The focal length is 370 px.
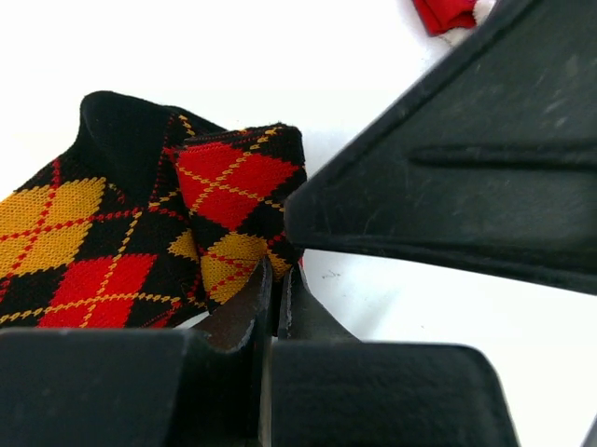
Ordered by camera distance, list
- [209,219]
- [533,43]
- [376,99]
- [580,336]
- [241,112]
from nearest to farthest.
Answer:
[533,43] < [209,219] < [241,112] < [376,99] < [580,336]

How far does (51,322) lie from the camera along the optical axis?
0.470 ft

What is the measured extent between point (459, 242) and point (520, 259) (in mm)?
12

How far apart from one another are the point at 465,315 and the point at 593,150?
0.17 meters

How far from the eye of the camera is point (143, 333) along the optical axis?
35mm

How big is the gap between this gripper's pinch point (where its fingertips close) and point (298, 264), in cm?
1.4

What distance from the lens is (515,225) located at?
73mm

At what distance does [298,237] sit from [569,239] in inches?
2.23

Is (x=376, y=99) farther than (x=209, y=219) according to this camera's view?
Yes

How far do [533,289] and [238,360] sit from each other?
24.2cm

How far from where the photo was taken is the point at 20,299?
0.464ft

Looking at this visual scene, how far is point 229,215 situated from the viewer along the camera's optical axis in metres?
0.14

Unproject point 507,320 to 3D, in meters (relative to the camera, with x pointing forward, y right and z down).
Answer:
(0.219, 0.128, 0.058)

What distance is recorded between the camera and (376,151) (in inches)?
3.16

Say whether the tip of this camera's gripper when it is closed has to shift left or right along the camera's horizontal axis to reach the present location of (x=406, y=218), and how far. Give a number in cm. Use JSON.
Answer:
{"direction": "right", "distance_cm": 3.0}

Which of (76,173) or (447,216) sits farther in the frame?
(76,173)

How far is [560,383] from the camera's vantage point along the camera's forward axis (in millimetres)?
226

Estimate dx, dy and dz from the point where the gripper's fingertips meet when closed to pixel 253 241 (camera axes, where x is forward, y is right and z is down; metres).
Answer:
(-0.012, -0.011, -0.012)

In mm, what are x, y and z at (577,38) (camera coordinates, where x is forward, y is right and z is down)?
(63, 49, -33)

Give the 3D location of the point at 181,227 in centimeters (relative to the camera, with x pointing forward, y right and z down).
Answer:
(16.3, -5.2, 0.1)

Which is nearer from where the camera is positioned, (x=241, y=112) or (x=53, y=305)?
(x=53, y=305)

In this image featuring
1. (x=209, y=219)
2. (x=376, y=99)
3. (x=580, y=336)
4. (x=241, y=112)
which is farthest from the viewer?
(x=580, y=336)

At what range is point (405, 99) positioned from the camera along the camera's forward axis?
0.07 metres

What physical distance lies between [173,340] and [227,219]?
104 mm

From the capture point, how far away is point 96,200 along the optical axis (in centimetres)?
15.5

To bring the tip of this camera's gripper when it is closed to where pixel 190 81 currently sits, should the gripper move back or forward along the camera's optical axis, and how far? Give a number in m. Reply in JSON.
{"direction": "forward", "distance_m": 0.027}

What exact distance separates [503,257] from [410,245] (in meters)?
0.02
